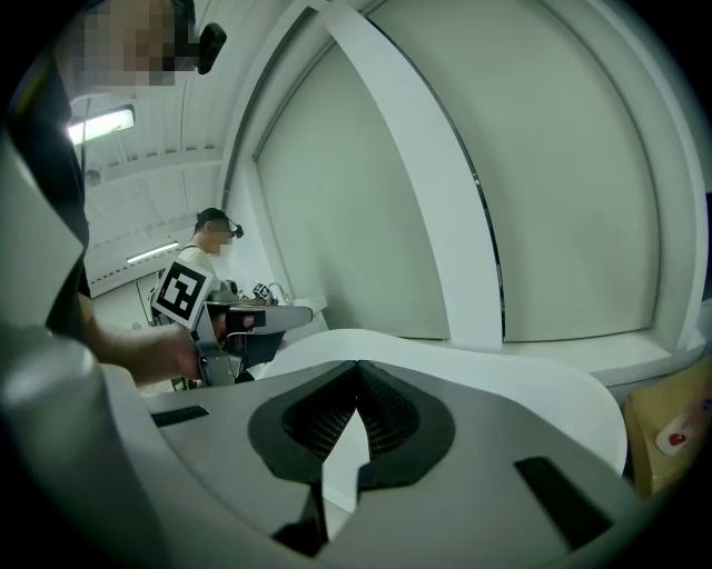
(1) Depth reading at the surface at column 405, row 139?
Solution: 52 cm.
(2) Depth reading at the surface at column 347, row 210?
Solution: 103 cm.
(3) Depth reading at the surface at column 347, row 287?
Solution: 127 cm.
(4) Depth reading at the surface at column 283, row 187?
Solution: 145 cm.
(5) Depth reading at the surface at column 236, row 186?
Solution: 197 cm.
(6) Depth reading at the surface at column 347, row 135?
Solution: 82 cm.
